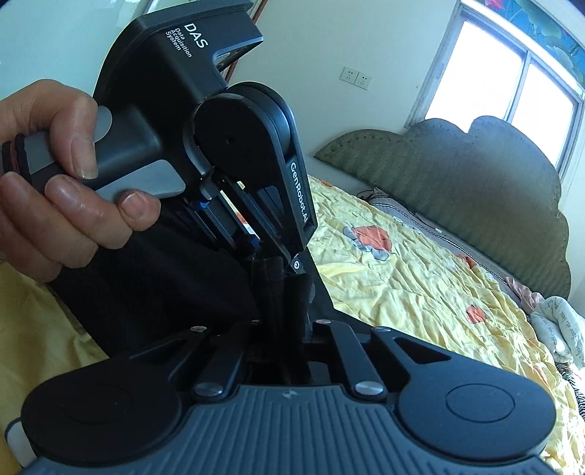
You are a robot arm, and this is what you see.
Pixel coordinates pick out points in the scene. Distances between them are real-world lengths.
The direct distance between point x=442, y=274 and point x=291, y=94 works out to 1368 mm.
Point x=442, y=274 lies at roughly 523 mm from the camera.
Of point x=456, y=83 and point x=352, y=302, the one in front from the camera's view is point x=352, y=302.
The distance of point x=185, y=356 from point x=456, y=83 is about 1819 mm.
